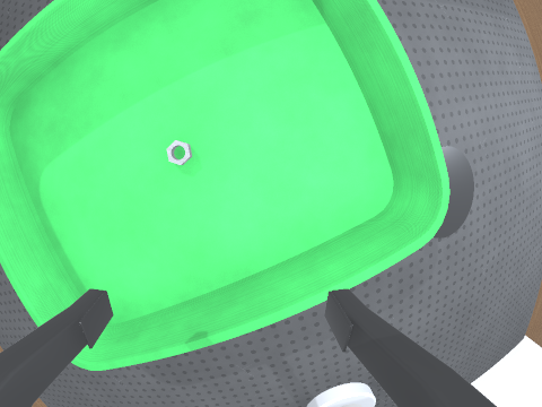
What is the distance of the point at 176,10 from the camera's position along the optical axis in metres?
0.157

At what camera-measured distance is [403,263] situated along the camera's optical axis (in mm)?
223

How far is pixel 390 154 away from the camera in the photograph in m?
0.192

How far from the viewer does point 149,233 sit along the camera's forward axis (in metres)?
0.187

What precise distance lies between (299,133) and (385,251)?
10.3cm

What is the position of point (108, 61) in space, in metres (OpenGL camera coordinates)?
(-0.128, 0.116, -0.158)

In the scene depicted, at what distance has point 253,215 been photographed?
194 mm

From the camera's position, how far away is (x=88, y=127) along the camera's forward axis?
166mm

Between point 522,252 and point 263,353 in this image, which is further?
point 522,252

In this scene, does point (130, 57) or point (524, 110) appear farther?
point (524, 110)

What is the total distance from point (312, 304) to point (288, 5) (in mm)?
221

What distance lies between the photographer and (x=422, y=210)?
0.528 feet

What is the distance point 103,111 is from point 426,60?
11.40 inches

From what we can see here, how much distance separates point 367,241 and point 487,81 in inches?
9.72

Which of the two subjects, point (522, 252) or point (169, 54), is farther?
point (522, 252)

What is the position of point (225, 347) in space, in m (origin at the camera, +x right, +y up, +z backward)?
(-0.041, -0.138, -0.218)

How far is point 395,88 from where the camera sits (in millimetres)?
144
